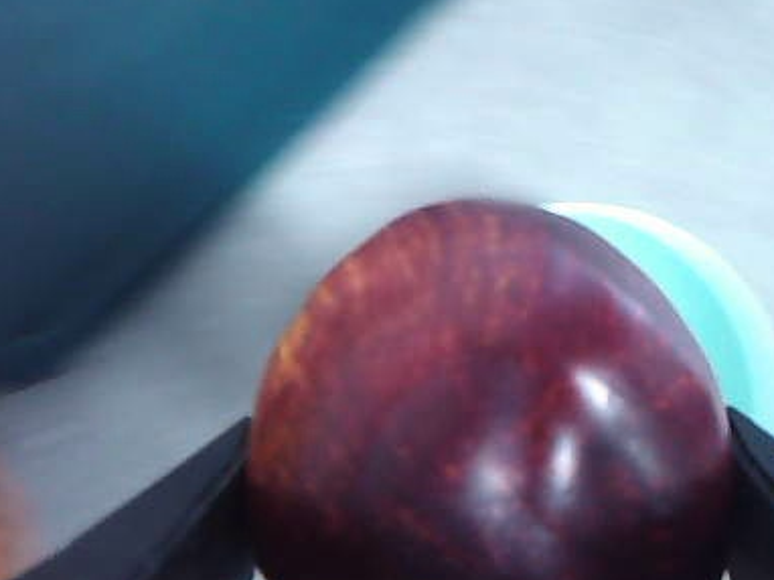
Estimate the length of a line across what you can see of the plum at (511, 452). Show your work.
Real size ≈ 5.6 cm
Edge pixels: (250, 452), (732, 452)
Size in the image = 732 − 250 = 482 px
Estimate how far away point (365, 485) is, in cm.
9.7
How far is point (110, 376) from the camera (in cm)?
29.1
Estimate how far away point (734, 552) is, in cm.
11.0
